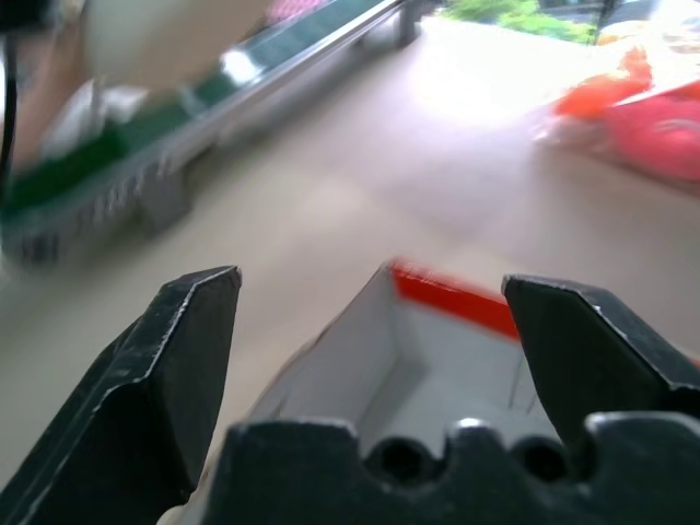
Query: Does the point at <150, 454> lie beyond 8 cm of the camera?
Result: no
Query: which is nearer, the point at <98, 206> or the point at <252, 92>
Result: the point at <98, 206>
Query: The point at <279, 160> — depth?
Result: 42.0 cm
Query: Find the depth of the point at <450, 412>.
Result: 22.5 cm
